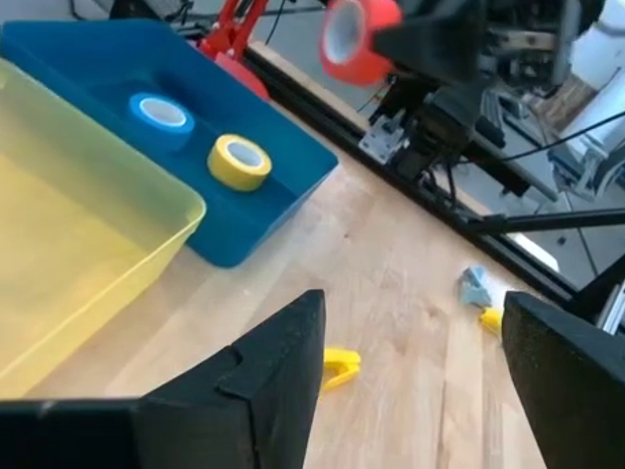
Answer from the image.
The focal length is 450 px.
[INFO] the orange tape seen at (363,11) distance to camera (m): 0.282
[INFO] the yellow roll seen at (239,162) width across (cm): 6.0
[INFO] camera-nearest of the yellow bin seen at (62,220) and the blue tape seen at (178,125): yellow bin
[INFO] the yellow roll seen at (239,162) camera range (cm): 45.1
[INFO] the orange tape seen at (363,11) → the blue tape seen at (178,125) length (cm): 24.0
